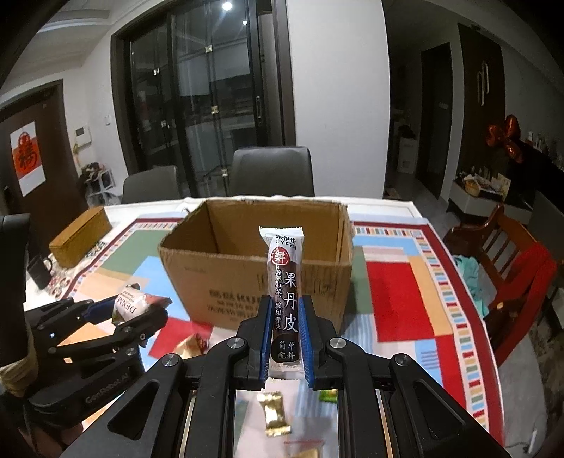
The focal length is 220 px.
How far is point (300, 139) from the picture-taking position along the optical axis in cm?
126.0

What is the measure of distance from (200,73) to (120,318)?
5.582ft

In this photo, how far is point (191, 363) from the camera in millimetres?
68

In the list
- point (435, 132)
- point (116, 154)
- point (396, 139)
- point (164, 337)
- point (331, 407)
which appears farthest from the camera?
point (396, 139)

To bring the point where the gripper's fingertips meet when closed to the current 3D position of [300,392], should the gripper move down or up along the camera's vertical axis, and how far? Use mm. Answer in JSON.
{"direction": "down", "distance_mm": 154}

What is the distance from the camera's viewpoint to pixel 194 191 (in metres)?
1.731

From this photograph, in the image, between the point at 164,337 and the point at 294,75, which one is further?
the point at 294,75

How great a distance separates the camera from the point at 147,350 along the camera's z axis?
27.3cm

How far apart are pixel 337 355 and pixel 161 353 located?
0.323 meters

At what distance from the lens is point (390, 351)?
259mm

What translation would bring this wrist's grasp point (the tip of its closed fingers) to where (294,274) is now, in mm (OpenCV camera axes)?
(5, -16, 7)

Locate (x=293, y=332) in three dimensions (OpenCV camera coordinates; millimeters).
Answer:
(5, 50, 114)

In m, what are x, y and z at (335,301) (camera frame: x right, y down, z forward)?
(0.054, 0.063, 0.223)

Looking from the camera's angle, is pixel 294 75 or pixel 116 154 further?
pixel 116 154

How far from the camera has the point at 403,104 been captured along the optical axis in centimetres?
269.2

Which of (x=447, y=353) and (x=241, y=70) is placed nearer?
(x=447, y=353)

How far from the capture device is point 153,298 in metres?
0.150

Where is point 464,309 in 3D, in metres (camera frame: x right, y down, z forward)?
(0.327, 0.122, 0.284)

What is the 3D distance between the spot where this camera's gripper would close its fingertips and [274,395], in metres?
0.179

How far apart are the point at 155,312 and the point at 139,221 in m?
0.690

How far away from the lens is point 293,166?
2.965ft

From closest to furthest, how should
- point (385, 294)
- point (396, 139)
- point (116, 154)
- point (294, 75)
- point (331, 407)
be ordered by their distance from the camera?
point (331, 407), point (385, 294), point (294, 75), point (116, 154), point (396, 139)

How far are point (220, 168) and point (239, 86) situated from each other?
2.180ft

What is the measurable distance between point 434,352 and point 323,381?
0.298m

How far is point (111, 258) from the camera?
0.487 m

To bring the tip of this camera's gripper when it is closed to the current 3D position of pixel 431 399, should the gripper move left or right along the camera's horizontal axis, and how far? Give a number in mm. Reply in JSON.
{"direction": "right", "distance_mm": 46}

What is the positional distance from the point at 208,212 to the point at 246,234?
0.079 meters
